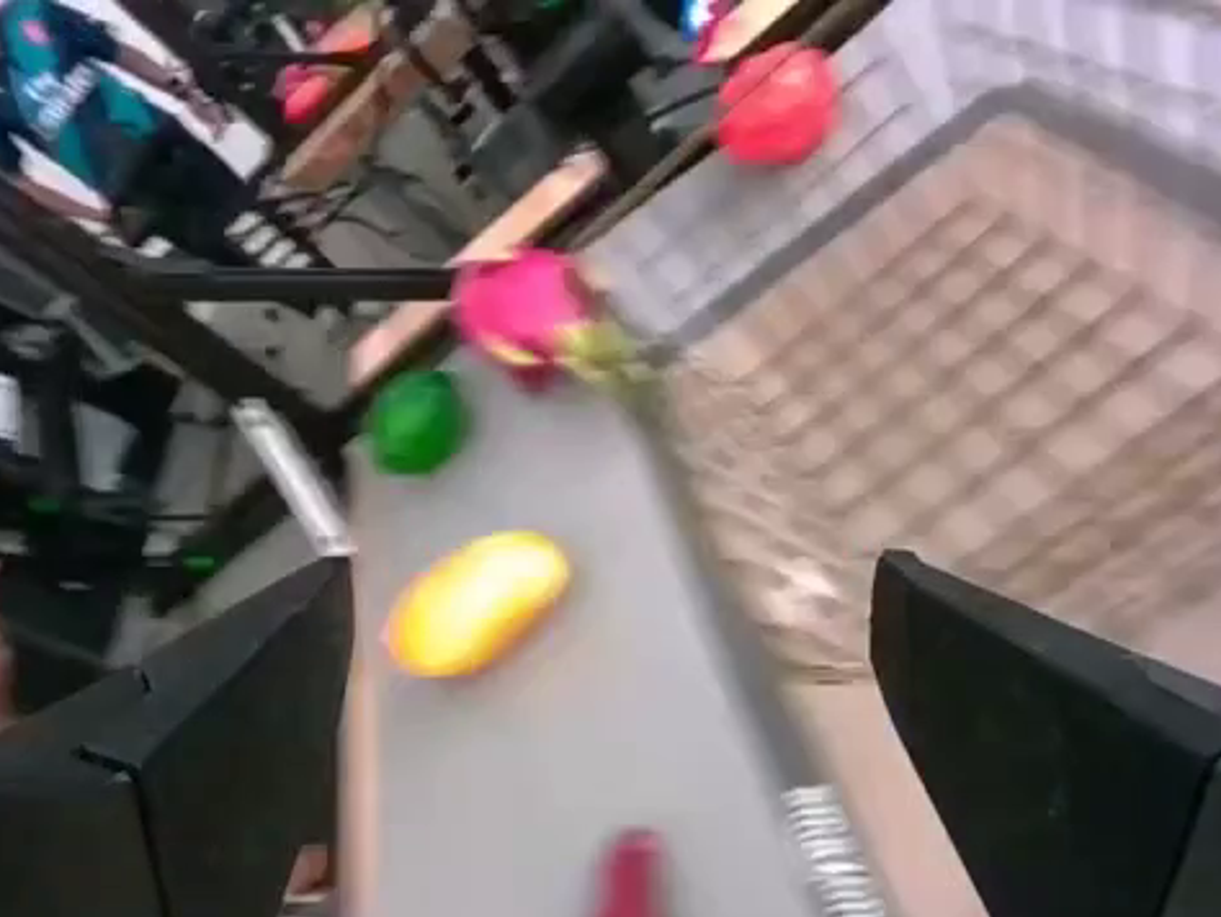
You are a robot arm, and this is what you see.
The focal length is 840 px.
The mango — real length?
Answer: 11.5 cm.
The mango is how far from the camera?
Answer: 45.9 cm.
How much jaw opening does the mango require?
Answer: 6.4 cm.
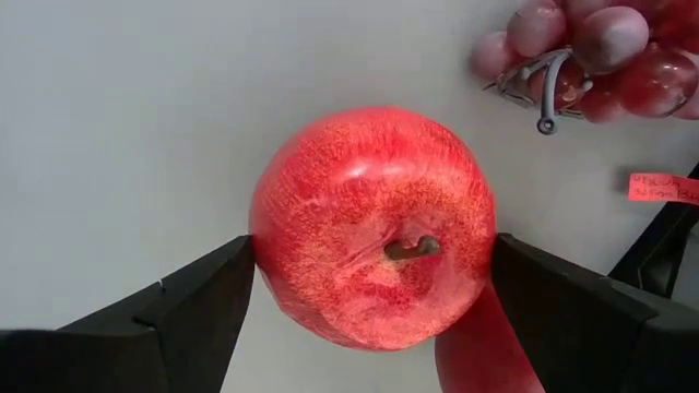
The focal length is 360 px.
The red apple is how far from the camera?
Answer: 8.9 cm.
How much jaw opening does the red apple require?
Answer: 6.5 cm.
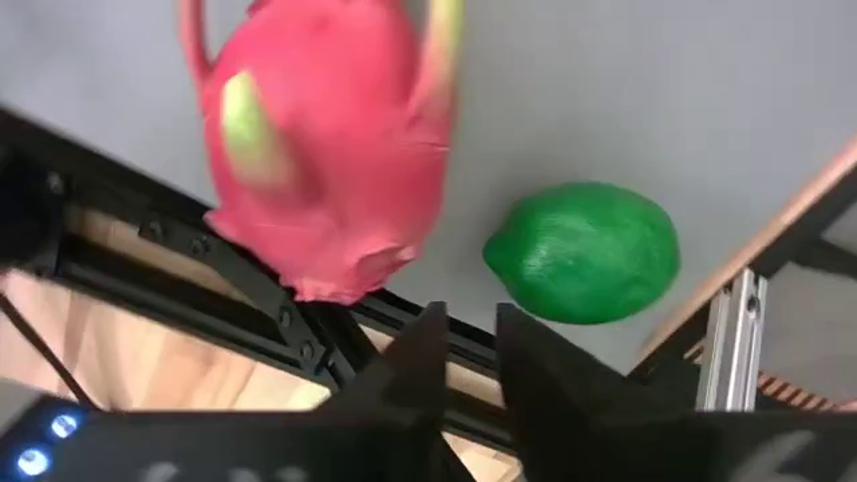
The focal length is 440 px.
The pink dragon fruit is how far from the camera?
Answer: 12.6 cm.
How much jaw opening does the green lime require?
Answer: 6.1 cm.
